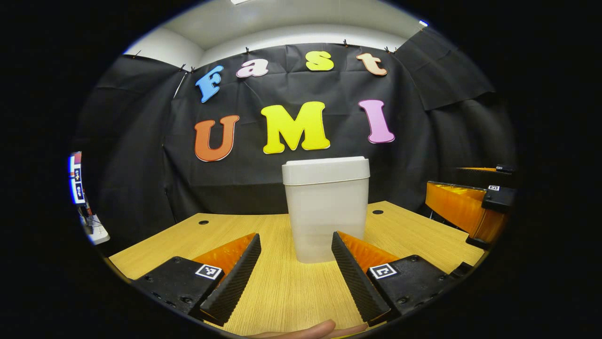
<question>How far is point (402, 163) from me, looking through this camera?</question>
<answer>69.5cm</answer>
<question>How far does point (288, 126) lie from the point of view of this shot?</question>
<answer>74.3cm</answer>
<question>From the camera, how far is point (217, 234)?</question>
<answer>45.7cm</answer>
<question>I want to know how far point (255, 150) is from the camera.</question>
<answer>73.5cm</answer>
